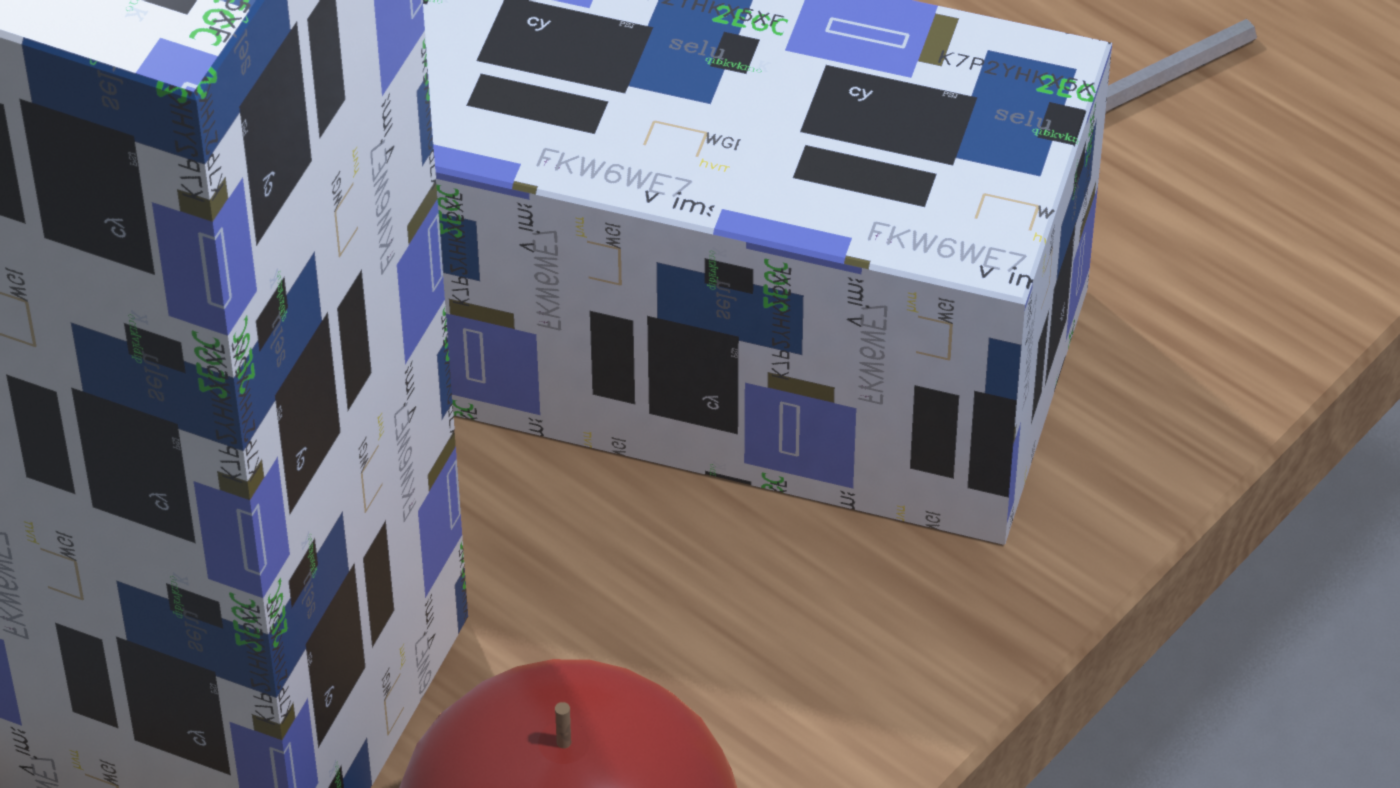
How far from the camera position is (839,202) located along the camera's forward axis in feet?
2.659

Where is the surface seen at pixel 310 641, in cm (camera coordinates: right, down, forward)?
(-6.7, 4.2, 75.8)

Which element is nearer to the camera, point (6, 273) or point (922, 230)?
point (6, 273)

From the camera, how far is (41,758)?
0.800 meters

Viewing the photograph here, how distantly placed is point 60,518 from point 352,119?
9.1 cm

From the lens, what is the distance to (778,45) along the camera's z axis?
83.5cm

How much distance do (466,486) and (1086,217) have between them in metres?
0.132

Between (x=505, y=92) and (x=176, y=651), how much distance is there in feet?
0.446

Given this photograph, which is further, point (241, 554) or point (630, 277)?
point (630, 277)

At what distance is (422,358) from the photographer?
0.767m

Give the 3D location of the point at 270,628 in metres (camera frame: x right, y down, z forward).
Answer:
(-0.071, 0.039, 0.736)

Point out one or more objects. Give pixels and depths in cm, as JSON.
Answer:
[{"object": "box", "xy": [769, 237], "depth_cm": 80.5}]

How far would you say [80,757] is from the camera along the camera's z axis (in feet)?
2.605

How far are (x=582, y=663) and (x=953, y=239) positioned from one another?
105 millimetres

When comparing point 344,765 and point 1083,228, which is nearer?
point 344,765

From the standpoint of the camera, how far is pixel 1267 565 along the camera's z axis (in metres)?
1.810

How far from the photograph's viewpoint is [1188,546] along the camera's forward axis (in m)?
0.854

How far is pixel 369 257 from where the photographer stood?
2.379 feet
